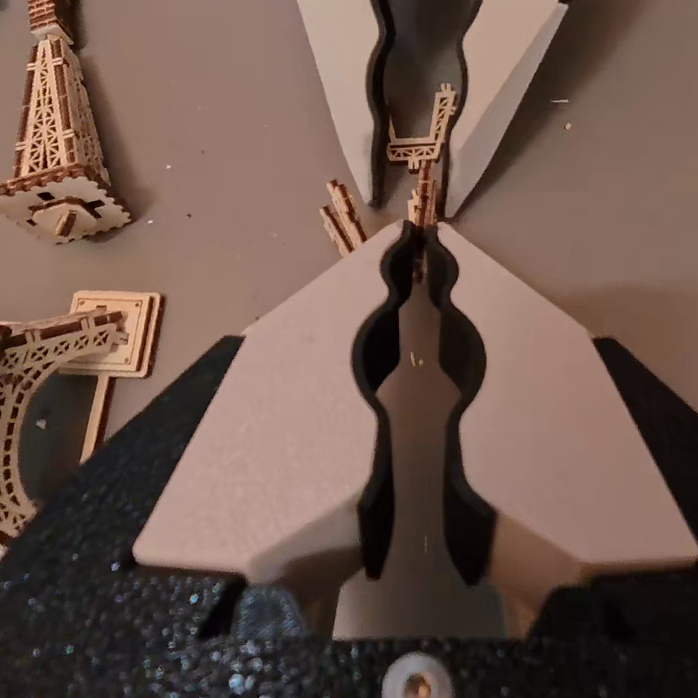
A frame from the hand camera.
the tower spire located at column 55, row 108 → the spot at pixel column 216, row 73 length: 51 millimeters
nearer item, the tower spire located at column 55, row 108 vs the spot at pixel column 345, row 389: the spot at pixel column 345, row 389
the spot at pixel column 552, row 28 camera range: 134 millimeters
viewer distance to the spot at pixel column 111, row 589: 68 millimeters
